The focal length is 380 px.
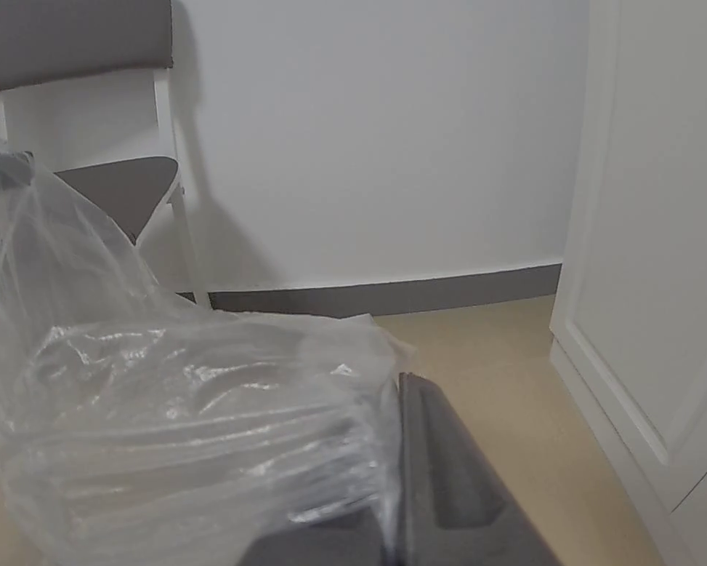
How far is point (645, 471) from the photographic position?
41.2 cm

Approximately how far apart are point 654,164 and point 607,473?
0.478 meters

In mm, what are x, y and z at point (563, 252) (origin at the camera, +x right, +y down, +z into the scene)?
(506, -57, 827)

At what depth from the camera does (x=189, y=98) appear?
2.083 ft

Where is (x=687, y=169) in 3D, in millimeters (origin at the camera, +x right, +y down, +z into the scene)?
(347, -98, 287)

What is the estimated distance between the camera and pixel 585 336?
56.2 centimetres

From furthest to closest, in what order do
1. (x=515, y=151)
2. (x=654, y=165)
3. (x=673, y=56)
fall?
(x=515, y=151) > (x=654, y=165) > (x=673, y=56)

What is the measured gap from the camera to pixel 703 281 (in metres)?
0.295

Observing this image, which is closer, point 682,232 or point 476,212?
point 682,232

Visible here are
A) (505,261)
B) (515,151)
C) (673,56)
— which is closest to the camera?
(673,56)

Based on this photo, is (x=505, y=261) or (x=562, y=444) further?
(x=505, y=261)

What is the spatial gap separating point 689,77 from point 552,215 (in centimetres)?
54.4

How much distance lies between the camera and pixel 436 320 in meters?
0.881

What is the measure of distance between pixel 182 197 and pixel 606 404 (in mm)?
811

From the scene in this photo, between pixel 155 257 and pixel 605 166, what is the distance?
0.891m

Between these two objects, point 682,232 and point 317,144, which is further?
point 317,144

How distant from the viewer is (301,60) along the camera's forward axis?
598mm

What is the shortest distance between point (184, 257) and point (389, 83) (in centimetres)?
57.6

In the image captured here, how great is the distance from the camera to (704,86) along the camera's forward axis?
23.3cm

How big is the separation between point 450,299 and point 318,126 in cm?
49.9

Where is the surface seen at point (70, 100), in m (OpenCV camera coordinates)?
(-0.603, -0.339, 0.618)

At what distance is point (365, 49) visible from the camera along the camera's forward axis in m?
0.587

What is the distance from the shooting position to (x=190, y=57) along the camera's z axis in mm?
590
